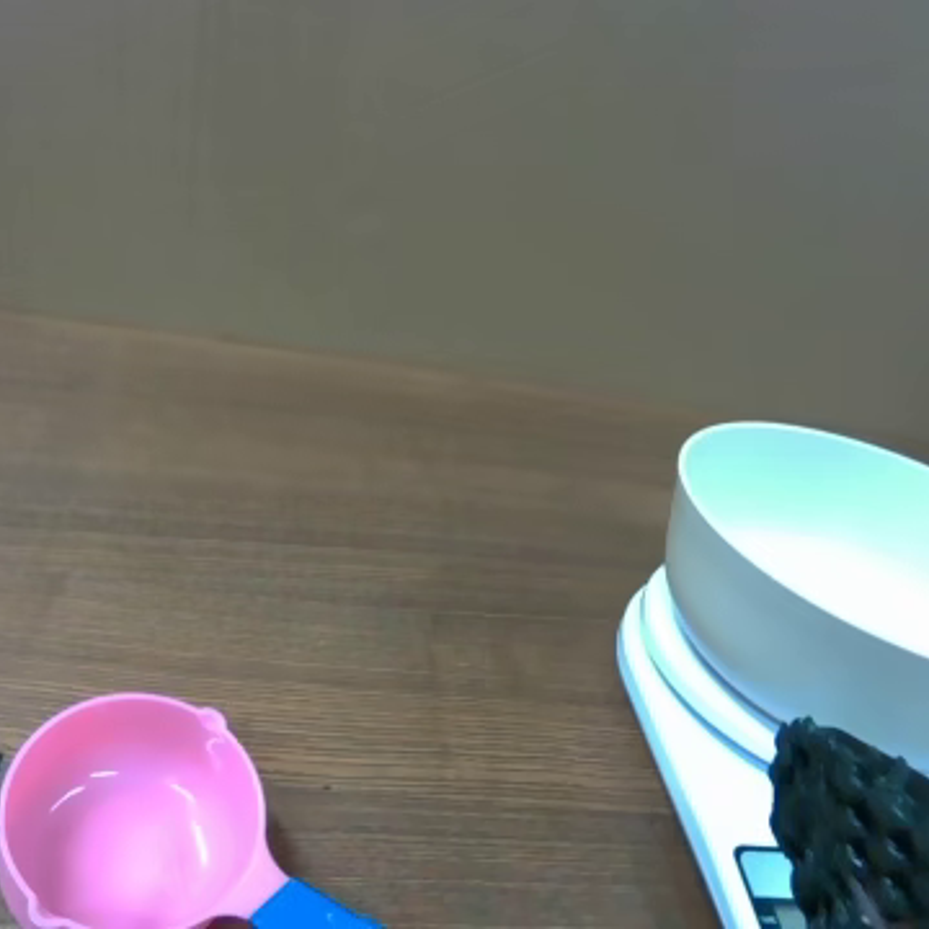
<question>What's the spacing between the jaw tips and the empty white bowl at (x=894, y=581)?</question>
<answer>It measures 362mm.</answer>
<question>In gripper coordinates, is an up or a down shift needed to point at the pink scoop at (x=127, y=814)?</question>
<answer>It's down in the gripper's frame.</answer>
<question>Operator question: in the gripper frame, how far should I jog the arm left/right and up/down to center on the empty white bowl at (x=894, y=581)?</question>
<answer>You'd move 223mm right and 142mm down.</answer>
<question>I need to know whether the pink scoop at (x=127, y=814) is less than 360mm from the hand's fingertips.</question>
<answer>yes</answer>
